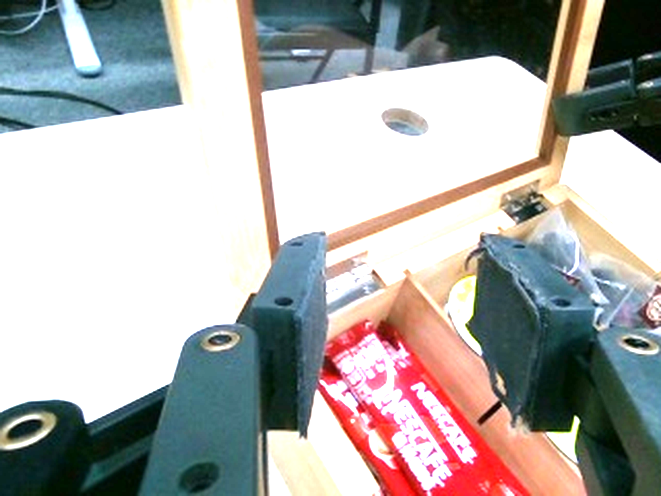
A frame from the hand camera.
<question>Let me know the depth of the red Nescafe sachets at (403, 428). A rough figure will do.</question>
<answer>18 cm</answer>
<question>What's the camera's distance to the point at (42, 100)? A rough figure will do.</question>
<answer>136 cm</answer>
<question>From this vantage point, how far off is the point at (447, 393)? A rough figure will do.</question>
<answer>21 cm</answer>
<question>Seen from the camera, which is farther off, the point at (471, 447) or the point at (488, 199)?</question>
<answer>the point at (488, 199)</answer>
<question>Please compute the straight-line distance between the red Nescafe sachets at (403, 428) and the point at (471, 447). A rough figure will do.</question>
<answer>3 cm</answer>
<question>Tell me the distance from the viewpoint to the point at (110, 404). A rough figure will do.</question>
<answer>23 cm</answer>
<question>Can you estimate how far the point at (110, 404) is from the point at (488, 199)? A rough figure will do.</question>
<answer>22 cm</answer>
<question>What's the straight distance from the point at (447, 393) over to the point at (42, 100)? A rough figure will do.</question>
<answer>154 cm</answer>
